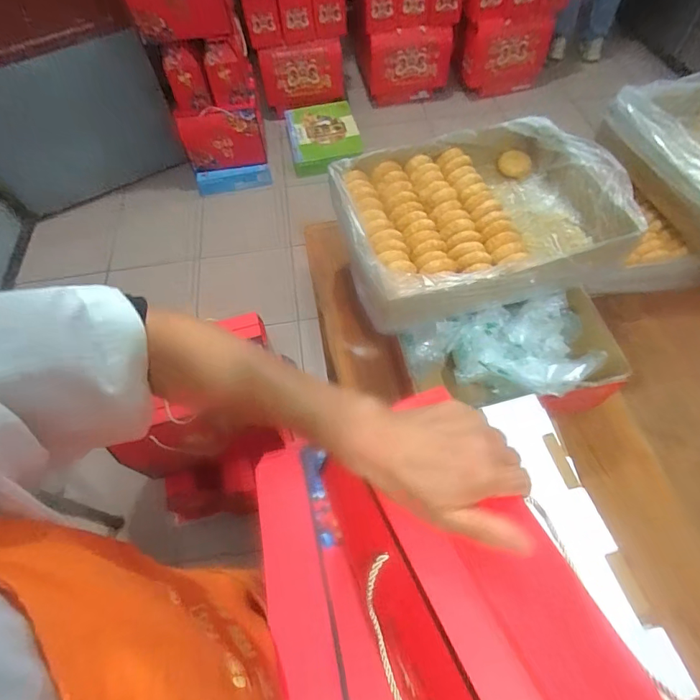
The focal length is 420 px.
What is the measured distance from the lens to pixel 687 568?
2.065 ft

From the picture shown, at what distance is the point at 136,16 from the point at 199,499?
1879mm

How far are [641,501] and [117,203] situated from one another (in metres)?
2.375

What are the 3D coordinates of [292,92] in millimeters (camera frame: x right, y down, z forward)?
(-319, -1439, 2372)

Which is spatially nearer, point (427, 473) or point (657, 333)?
point (427, 473)

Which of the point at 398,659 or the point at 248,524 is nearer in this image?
the point at 398,659

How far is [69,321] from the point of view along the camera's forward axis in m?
0.252

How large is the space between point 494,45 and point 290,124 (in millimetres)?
1206

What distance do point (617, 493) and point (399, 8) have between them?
7.955 feet

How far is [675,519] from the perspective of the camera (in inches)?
25.95

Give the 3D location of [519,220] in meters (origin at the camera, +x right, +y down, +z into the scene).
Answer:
(0.326, -0.248, 0.817)

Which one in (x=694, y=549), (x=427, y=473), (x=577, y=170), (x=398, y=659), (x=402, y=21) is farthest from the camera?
(x=402, y=21)

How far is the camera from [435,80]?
2356 mm

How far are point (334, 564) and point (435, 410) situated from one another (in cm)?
32.2

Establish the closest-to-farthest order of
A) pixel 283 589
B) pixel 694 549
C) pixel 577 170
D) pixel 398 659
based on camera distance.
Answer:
pixel 398 659 < pixel 283 589 < pixel 694 549 < pixel 577 170

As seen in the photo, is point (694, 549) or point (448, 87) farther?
point (448, 87)

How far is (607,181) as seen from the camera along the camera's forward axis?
723 millimetres

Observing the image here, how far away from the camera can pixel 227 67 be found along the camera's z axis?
1731 mm

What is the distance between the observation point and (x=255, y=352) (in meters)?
0.302

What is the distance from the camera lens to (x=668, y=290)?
2.810 feet

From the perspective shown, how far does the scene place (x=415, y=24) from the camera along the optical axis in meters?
2.198

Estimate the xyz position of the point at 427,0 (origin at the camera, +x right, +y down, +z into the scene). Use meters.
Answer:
(0.385, -1.725, 2.095)

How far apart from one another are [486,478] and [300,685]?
39.4 cm
